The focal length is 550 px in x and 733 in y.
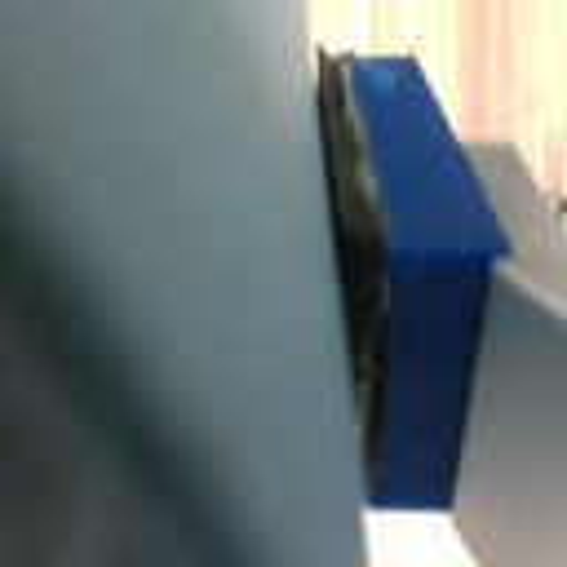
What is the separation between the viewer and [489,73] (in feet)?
1.998

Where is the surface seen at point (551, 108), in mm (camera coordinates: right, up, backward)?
(299, 146, -619)

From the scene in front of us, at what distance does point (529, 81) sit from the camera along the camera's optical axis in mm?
614

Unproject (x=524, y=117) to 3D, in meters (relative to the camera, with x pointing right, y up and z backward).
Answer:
(0.268, 0.138, -0.616)

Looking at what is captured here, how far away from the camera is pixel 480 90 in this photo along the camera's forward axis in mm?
609

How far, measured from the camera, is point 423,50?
60.0 cm

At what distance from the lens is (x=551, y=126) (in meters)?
0.621

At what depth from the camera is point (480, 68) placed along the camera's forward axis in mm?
608

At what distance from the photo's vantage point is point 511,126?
0.615m

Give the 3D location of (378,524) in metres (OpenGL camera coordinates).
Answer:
(0.104, -0.200, -0.606)

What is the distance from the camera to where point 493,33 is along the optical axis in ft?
1.989

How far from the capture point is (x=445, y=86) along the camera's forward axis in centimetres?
60.5
